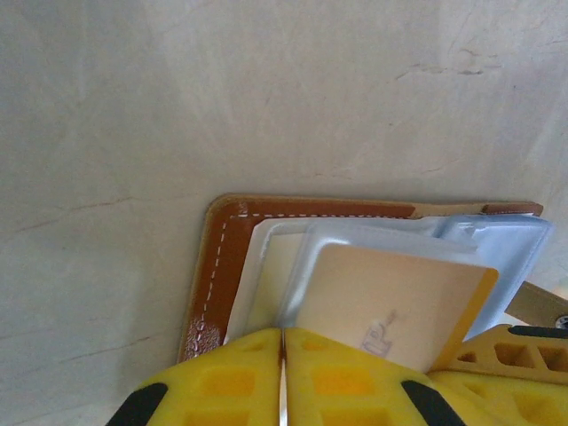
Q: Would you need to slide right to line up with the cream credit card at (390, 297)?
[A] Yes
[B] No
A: A
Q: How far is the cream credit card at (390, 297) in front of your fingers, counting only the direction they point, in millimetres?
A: 6 mm
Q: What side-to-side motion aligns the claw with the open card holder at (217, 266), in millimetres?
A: Left by 14 mm
